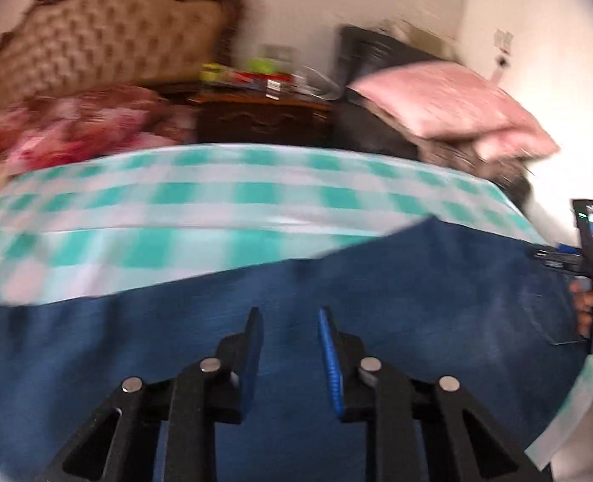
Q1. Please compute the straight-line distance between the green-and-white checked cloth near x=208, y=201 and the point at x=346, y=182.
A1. 20.1 cm

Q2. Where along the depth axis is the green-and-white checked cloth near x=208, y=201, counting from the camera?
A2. 30.3 cm

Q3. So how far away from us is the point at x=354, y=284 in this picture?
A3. 21.0 cm

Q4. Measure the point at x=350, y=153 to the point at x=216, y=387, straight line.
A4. 47.6 cm

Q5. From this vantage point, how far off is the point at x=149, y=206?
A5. 28.5 cm

